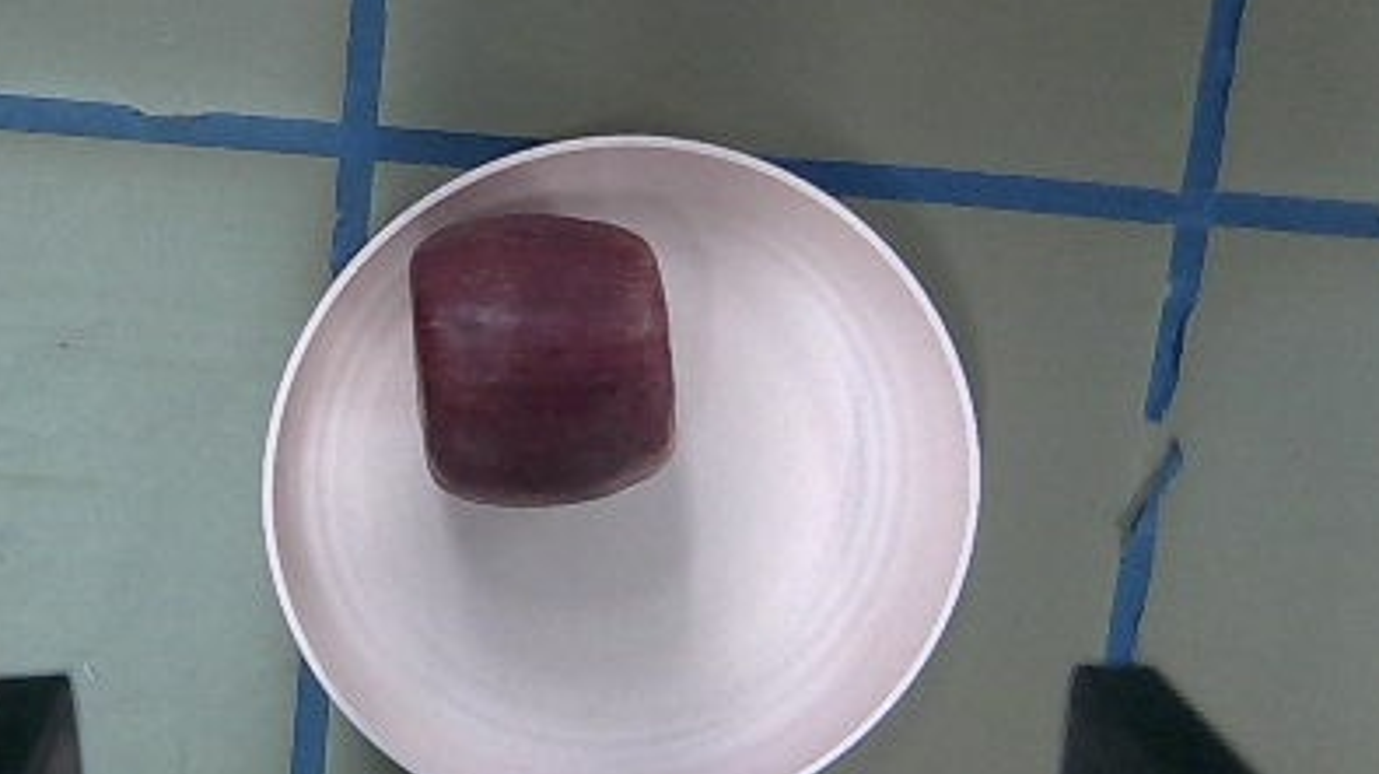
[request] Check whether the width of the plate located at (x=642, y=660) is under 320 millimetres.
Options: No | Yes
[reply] Yes
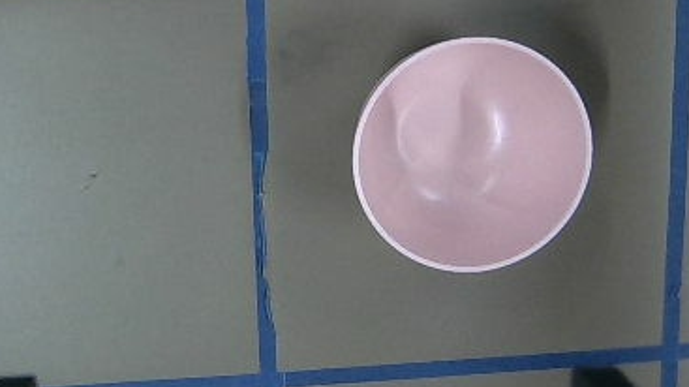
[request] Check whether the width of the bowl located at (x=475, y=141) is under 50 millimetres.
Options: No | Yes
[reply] No
